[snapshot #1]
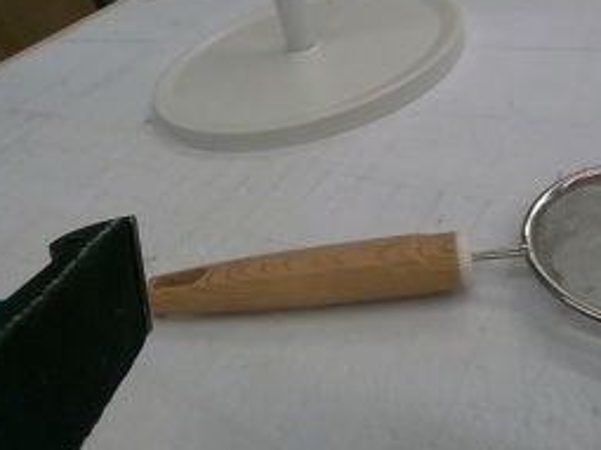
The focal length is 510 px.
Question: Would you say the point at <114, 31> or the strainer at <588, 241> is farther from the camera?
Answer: point at <114, 31>

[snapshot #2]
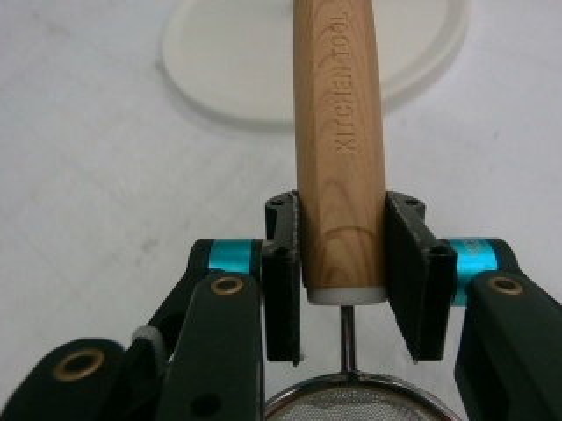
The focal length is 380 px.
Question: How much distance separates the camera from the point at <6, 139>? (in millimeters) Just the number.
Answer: 269

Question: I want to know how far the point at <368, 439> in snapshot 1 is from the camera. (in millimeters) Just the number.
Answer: 140

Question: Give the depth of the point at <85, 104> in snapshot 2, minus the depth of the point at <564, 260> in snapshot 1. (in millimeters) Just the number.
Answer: 106

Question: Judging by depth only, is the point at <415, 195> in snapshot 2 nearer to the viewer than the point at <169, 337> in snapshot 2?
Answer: no

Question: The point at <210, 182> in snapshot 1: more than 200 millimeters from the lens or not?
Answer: yes

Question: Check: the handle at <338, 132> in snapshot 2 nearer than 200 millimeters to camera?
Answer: yes

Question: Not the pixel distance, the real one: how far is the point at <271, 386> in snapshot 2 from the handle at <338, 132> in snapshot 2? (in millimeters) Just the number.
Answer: 106

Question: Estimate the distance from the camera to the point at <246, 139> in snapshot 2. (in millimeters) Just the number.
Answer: 221

